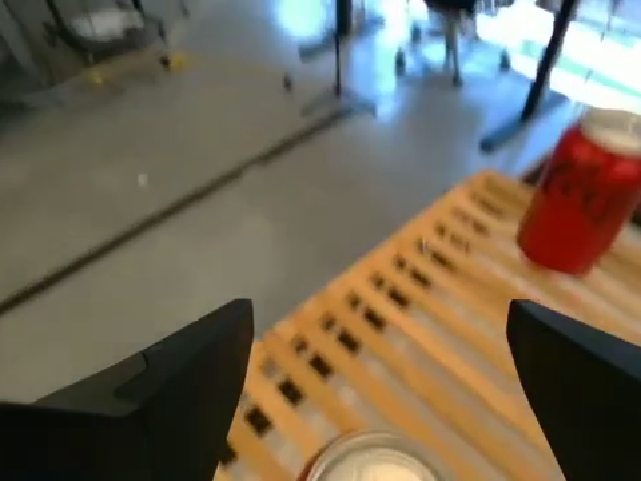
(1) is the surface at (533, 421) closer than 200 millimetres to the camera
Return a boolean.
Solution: False
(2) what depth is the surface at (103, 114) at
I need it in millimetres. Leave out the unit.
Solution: 2372
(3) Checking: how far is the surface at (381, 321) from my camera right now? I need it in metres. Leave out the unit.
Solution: 0.335
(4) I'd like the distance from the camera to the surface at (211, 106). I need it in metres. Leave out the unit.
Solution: 2.415
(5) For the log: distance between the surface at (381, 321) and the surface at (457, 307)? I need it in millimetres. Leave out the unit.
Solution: 60
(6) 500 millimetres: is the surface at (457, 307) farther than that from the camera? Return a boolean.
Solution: False
